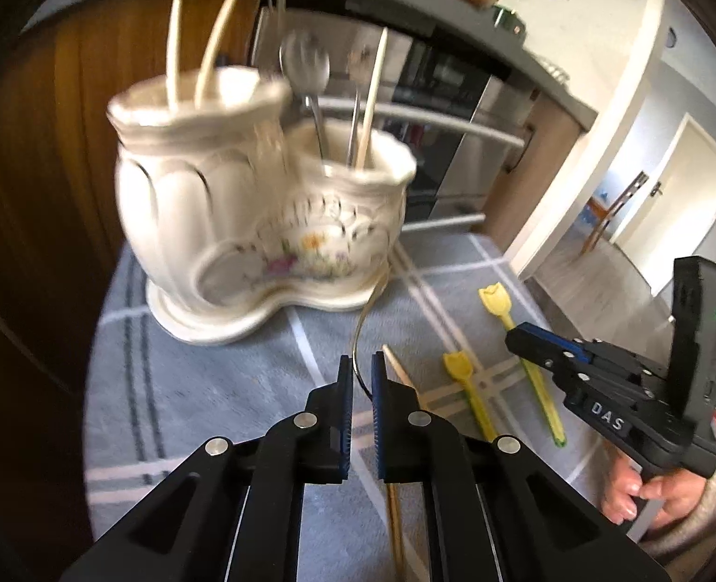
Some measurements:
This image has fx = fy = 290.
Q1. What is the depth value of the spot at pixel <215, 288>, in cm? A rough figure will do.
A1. That's 13 centimeters.

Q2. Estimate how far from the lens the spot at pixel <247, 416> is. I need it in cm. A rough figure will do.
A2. Close to 16 centimeters.

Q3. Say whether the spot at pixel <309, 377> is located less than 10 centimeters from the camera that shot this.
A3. No.

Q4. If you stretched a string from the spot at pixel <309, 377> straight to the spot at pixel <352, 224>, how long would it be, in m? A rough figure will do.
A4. approx 0.10 meters

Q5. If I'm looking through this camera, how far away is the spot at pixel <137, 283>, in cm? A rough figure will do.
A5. 19 centimeters.

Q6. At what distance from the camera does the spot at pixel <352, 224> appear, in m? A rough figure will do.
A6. 0.15 meters.

